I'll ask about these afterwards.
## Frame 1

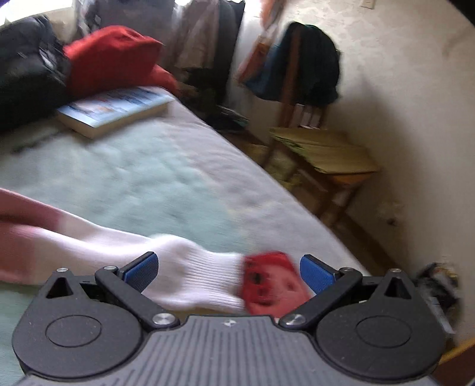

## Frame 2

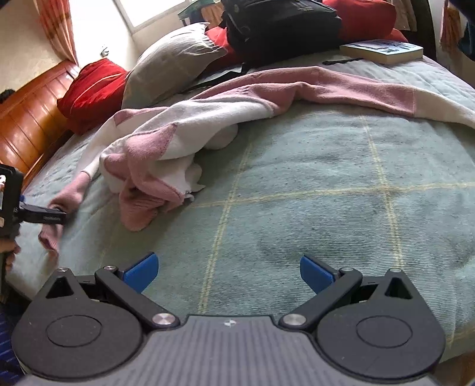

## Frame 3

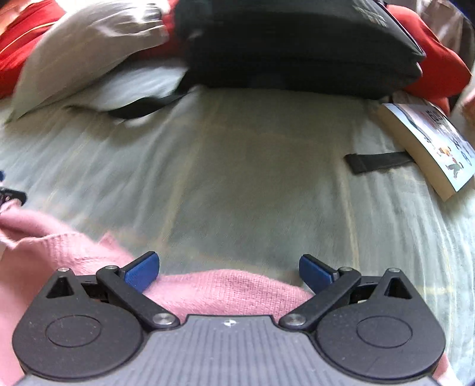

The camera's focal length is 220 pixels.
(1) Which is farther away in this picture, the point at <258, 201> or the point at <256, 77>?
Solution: the point at <256, 77>
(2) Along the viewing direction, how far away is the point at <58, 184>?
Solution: approx. 0.197 metres
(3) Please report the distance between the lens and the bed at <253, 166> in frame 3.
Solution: approx. 0.205 metres
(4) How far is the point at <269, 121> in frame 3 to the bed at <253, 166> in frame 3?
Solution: approx. 0.077 metres
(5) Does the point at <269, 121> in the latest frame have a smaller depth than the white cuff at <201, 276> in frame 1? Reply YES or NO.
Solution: NO
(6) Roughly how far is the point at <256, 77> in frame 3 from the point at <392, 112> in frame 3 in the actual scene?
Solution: approx. 0.221 metres
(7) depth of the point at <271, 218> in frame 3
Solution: approx. 0.175 metres
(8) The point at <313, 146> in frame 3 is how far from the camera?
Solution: approx. 0.223 metres
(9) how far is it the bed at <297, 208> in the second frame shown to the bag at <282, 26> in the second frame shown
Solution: approx. 0.524 metres
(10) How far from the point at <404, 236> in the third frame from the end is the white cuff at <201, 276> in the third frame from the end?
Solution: approx. 1.104 metres
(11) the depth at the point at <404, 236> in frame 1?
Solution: approx. 0.837 metres
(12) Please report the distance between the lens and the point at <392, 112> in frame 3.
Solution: approx. 0.253 metres
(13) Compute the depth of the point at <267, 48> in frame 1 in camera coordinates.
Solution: approx. 1.325 metres
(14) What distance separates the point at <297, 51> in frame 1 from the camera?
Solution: approx. 0.680 metres
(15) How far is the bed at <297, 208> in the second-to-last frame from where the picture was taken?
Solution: approx. 0.192 metres
